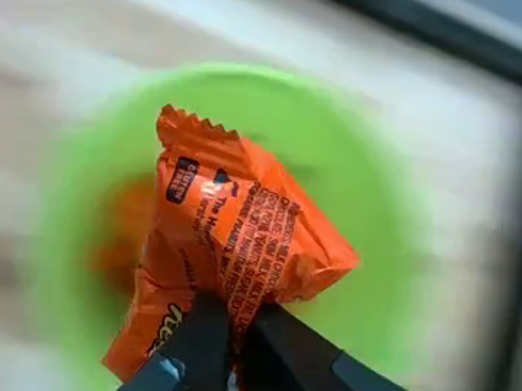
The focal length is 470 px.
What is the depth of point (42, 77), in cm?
28.4
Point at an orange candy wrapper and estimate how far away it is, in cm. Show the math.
Location: (245, 242)
Edges: (146, 243), (329, 284)
Apparent size = √((329 − 146)² + (284 − 243)²) = 188 px
True size ≈ 4.0 cm
Distance from the camera = focal length × true size ÷ apparent size = 470 × 4.0 ÷ 188 = 10.0 cm
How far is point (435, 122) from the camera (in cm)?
32.5
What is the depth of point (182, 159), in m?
0.10
